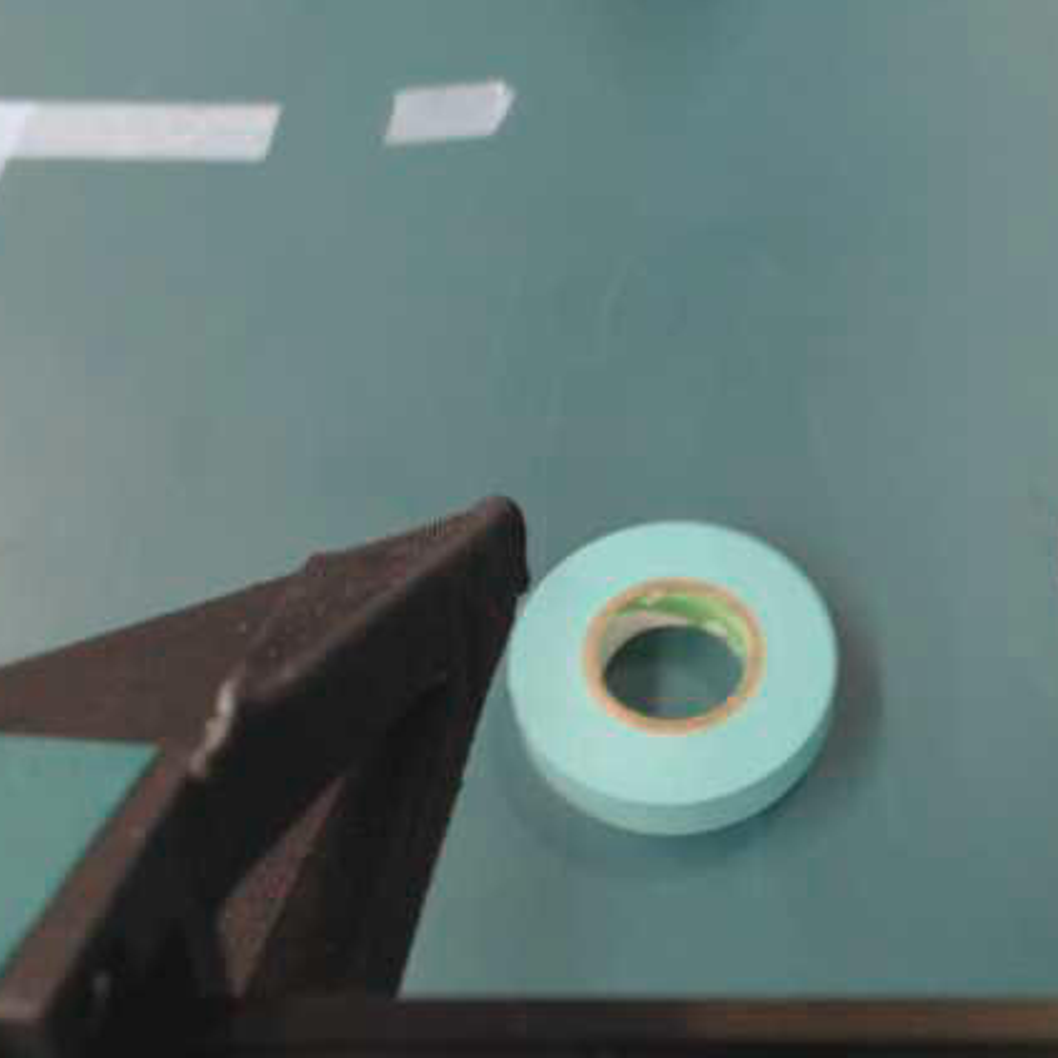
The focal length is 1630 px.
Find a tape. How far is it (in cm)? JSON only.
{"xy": [643, 770], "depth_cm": 25.2}
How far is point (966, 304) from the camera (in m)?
0.33
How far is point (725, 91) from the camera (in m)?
0.37
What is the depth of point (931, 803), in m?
0.26
